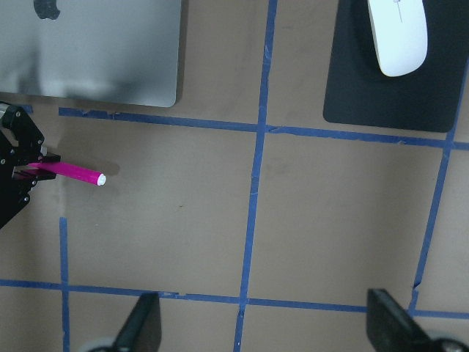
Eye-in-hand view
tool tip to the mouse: 35.0 cm.
